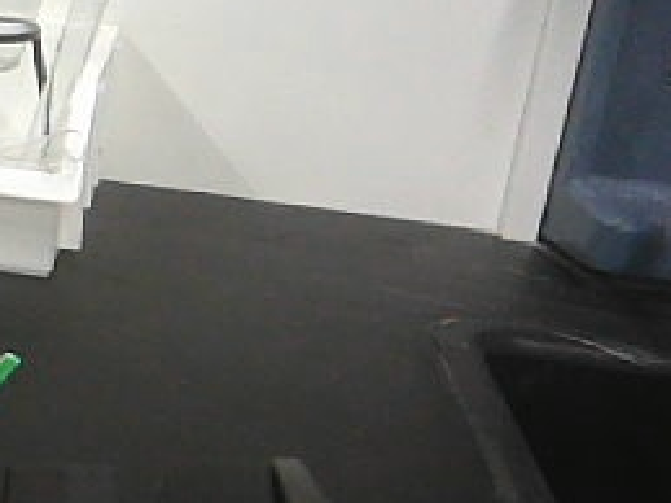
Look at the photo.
I'd like the distance from the camera to the surface at (387, 486). Give it in mm.
565 mm.
does the surface at (58, 462) sit further than 800 mm away from the lens
Write 1 for yes and 0 for no.
0
How far apart are the surface at (387, 486) and the surface at (27, 123) in real space, point to point, in mm?
344 mm.
depth from camera for the surface at (128, 330)
Give it in mm.
669 mm.
What is the distance between the camera and the surface at (27, 123), in mm?
771 mm.
Distance of the surface at (509, 169) from the lens, in mm?
944 mm.
Give me the range from the camera to the surface at (66, 294). Give it in mm.
699 mm.
Could you estimate how far the surface at (286, 273) is from the camera, in mm?
792 mm.
